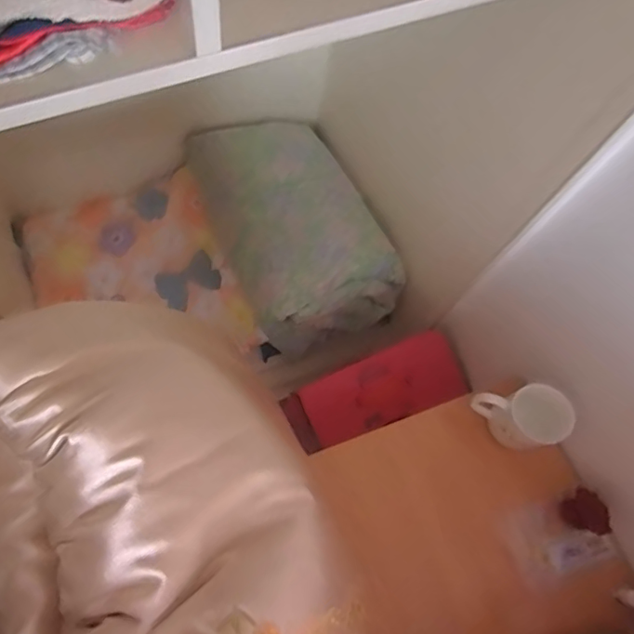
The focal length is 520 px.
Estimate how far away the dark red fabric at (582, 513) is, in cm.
72.2
